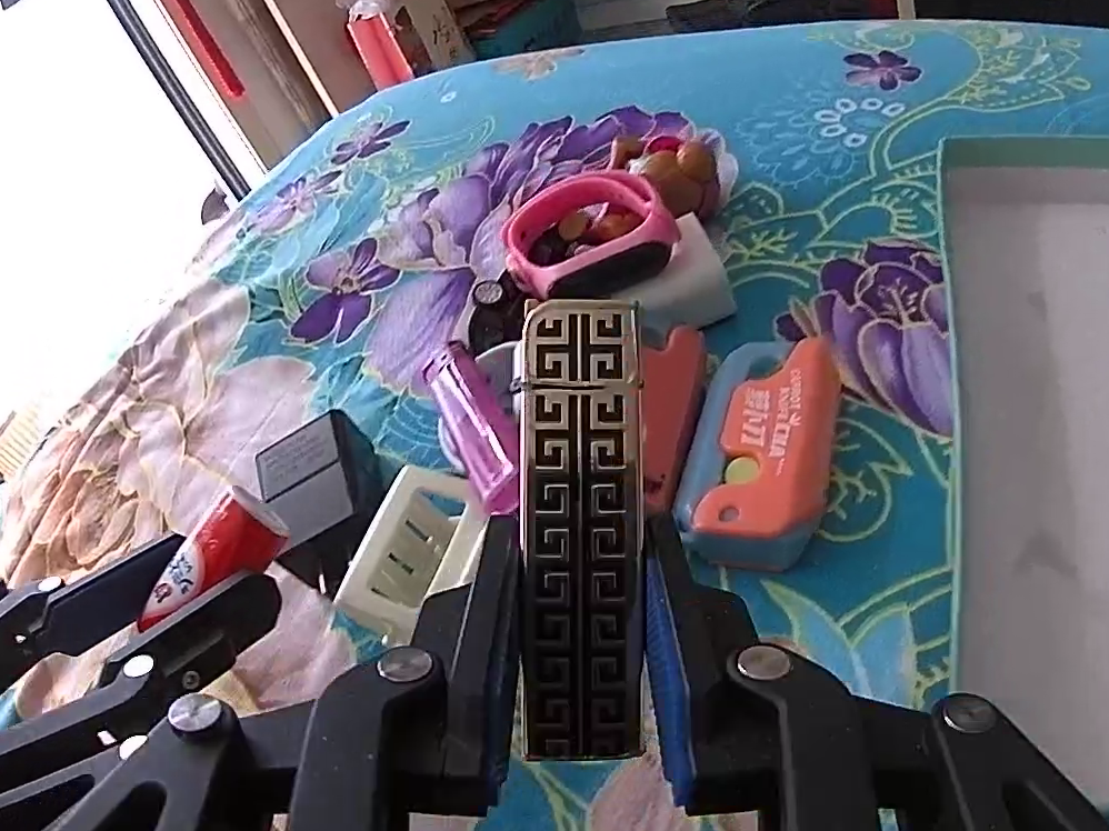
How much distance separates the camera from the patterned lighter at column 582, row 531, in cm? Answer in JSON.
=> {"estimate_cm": 10.7}
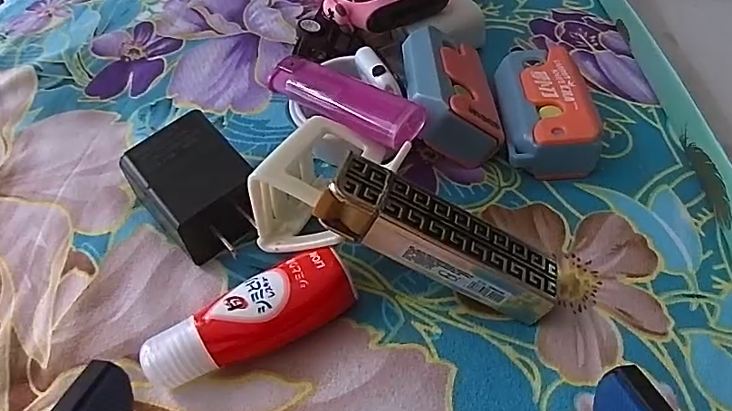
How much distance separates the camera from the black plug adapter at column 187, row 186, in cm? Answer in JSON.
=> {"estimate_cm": 20.2}
